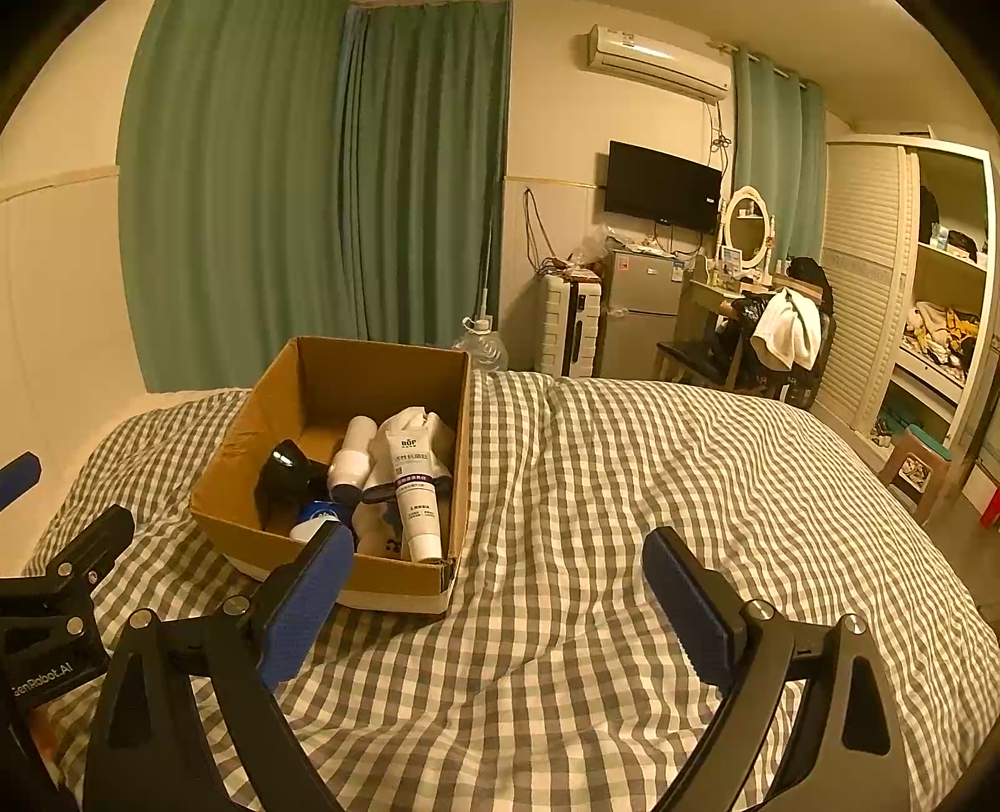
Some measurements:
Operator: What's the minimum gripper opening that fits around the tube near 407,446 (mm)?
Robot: 26 millimetres
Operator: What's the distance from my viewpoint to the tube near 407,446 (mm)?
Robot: 278 millimetres
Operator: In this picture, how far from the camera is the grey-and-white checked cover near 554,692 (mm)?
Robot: 205 millimetres
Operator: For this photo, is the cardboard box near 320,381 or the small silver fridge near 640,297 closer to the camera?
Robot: the cardboard box
